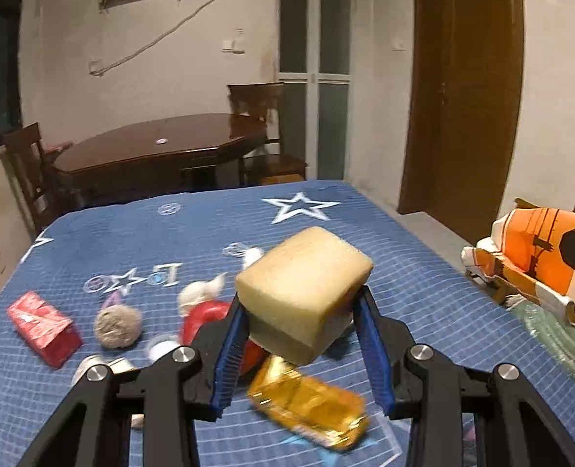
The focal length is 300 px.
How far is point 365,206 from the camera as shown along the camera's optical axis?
605mm

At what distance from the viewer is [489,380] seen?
60 mm

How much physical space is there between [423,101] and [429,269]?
6.193 feet

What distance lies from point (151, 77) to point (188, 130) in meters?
0.868

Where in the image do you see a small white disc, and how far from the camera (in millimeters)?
(161, 141), 1179 millimeters

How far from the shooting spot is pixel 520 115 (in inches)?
41.65

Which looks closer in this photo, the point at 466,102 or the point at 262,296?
the point at 262,296

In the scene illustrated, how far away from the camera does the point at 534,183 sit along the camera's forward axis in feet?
3.493

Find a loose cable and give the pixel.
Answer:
(184, 21)

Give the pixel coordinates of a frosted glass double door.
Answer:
[315,65]

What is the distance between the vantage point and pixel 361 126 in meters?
2.470

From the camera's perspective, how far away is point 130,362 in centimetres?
27.1

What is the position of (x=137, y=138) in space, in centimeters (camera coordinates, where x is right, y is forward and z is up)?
(-76.0, 131.9, 47.0)

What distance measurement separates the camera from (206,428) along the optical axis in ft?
0.701

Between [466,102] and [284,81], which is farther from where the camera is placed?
[284,81]

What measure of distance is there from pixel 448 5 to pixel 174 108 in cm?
214.2

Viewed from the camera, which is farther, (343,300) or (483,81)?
(483,81)

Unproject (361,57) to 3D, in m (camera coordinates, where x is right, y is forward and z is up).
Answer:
(0.614, 2.170, 1.493)

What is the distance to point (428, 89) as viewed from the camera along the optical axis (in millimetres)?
1782

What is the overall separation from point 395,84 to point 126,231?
2158 millimetres

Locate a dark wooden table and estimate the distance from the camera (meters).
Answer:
(126, 157), 1.002 meters
